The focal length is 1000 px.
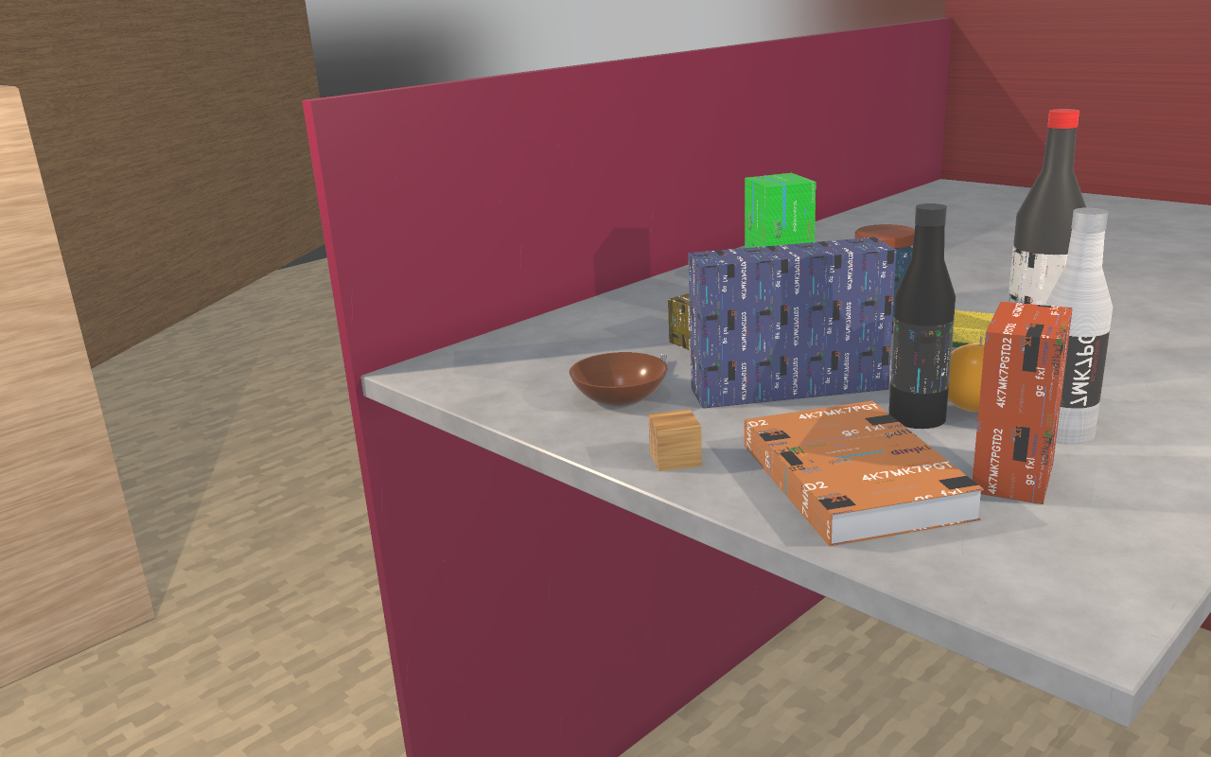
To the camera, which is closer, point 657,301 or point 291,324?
point 657,301

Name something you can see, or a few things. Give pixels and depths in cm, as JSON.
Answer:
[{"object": "bottle", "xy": [1085, 325], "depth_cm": 96.3}]

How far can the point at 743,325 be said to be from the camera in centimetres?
111.2

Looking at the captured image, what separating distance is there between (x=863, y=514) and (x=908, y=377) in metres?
0.246

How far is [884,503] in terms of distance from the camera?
856 millimetres

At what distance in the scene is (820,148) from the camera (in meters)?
1.923

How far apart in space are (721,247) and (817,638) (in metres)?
0.950

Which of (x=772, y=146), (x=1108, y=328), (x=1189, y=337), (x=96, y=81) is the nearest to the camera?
(x=1108, y=328)

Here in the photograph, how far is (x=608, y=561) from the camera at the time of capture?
1750 mm

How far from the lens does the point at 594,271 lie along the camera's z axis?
61.53 inches

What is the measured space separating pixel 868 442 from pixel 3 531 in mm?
1936

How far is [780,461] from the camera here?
3.104 ft

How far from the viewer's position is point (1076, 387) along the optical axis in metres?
0.986

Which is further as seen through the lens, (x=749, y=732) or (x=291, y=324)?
(x=291, y=324)

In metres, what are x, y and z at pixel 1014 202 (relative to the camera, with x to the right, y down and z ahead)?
(0.827, -0.355, 2.025)

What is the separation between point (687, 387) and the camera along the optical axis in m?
1.204

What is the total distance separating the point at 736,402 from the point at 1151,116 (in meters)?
1.324

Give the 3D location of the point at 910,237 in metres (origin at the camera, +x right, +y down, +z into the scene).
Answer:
(0.396, -0.183, 1.299)
